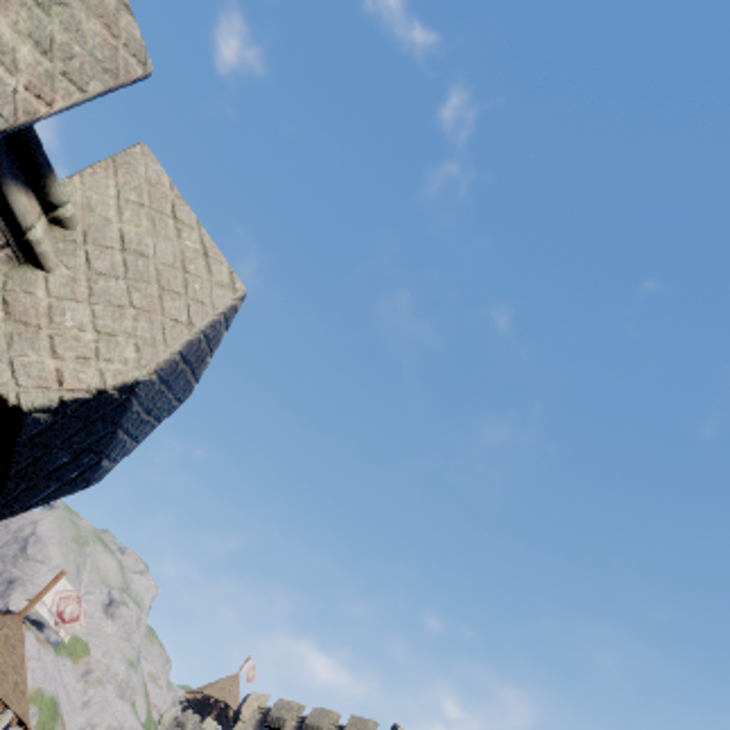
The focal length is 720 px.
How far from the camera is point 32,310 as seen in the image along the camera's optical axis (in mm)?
4500

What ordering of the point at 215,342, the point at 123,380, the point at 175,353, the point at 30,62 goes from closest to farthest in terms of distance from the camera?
the point at 30,62 < the point at 123,380 < the point at 175,353 < the point at 215,342

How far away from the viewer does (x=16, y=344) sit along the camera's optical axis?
14.2ft

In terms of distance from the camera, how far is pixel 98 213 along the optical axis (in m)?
5.17

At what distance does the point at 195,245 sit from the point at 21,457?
1.82m

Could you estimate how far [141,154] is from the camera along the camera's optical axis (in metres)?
5.69

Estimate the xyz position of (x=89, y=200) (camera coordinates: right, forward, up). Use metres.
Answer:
(-1.66, 5.20, 0.96)

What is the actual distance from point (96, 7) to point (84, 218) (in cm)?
119

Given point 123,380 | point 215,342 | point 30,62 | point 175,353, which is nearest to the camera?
point 30,62

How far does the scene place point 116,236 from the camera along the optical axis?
5.12 meters

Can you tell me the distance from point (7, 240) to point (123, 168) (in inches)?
46.2

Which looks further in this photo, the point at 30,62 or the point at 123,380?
the point at 123,380

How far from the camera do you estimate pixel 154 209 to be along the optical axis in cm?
544

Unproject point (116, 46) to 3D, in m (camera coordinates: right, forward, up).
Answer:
(-1.27, 4.59, 1.64)

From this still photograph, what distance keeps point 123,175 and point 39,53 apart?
134cm

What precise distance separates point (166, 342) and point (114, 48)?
1.57 m

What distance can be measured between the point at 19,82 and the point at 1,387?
1460mm

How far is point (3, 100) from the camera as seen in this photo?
3.99 meters

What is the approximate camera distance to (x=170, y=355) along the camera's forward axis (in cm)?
477

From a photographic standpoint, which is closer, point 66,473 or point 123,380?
point 123,380

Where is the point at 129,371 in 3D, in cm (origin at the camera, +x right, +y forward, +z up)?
(-130, 453, -10)

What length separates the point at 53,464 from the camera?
4.78m
